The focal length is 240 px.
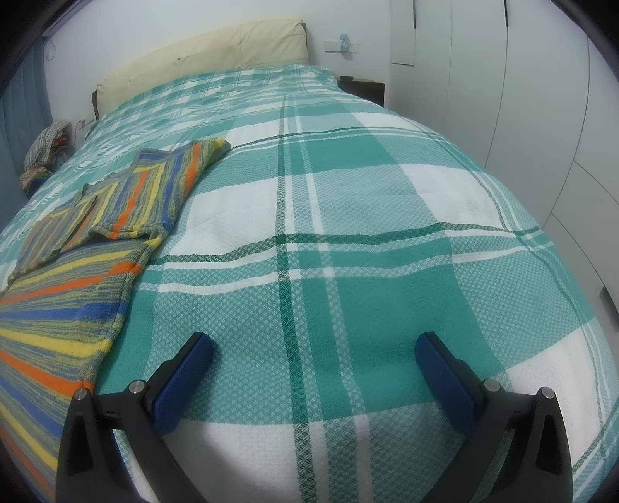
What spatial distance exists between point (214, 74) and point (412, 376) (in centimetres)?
164.7

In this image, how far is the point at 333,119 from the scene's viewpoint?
0.275 m

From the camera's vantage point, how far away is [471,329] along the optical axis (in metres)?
0.096

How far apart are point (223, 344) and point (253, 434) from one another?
0.044 metres

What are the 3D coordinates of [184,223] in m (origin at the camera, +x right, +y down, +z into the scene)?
(-0.097, -0.032, 0.161)

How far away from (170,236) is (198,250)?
3.7 cm

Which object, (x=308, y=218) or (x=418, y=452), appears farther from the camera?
(x=308, y=218)

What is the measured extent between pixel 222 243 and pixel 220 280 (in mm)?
29

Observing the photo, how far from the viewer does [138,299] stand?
0.114 m

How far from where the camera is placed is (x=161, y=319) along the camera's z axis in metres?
0.106

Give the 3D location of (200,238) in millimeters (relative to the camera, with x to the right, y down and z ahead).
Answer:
(-74, -18, 146)

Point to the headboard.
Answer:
(217, 47)

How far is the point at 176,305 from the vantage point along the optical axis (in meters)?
0.112

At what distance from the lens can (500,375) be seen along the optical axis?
77 mm

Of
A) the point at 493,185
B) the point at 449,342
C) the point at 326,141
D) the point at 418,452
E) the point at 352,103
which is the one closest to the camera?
the point at 418,452

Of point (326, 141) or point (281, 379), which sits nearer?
point (281, 379)

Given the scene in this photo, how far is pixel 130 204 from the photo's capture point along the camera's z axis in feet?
0.602

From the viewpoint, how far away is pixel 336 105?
1.094 feet

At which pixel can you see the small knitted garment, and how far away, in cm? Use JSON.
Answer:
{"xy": [116, 201], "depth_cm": 19.4}
